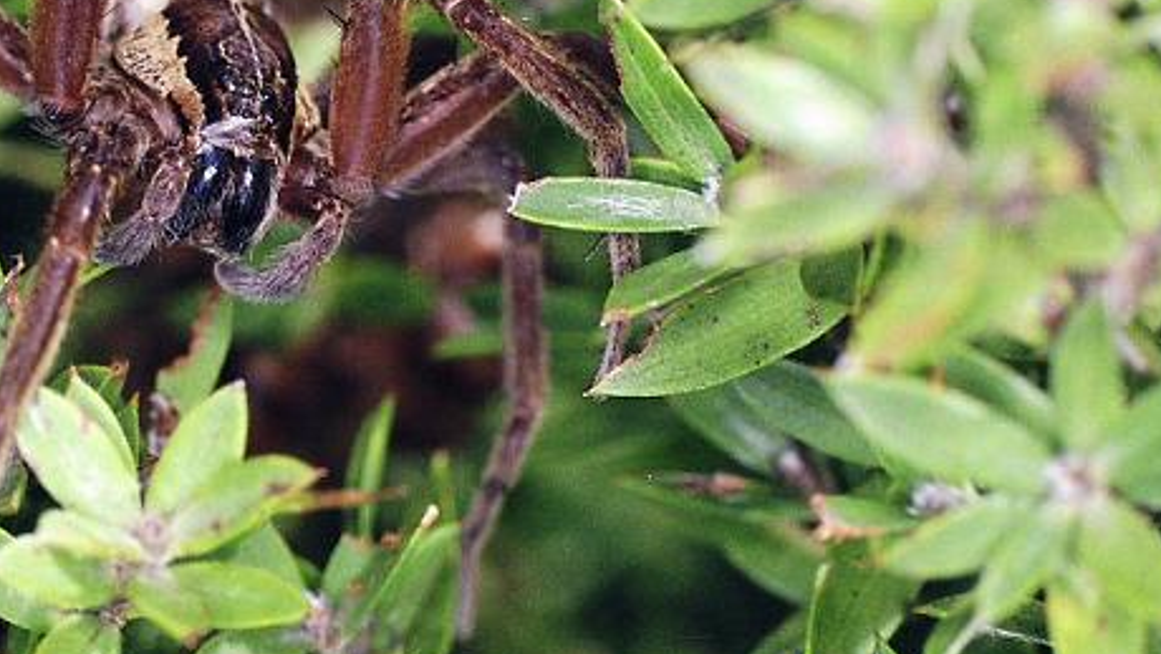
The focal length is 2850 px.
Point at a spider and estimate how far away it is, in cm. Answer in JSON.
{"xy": [167, 87], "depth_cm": 14.6}
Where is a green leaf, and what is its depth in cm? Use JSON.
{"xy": [728, 334], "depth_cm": 11.1}
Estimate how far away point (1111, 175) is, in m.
0.094
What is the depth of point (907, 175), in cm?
9.0
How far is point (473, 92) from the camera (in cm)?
14.0
